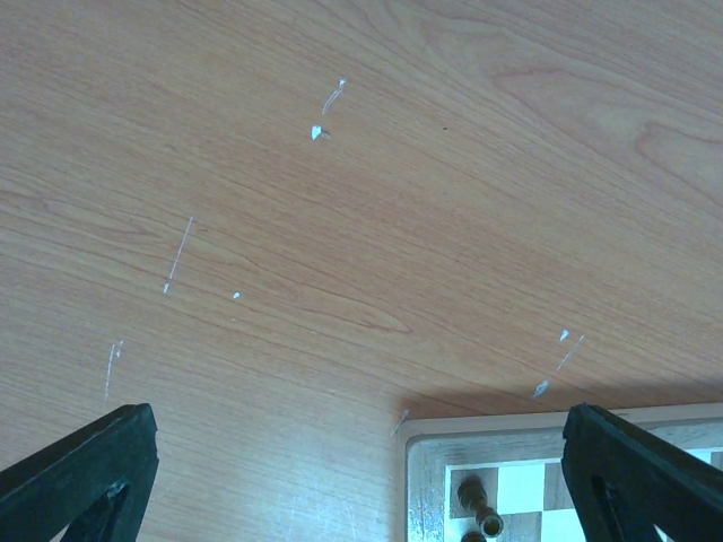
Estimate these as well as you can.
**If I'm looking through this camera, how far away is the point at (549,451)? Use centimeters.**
26.7 centimeters

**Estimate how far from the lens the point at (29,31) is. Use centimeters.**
23.7 centimeters

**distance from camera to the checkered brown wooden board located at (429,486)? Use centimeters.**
25.9 centimeters

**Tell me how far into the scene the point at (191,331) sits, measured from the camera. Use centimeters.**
25.9 centimeters

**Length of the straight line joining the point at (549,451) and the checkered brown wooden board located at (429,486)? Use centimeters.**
7.7 centimeters

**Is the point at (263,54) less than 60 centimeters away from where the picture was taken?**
yes

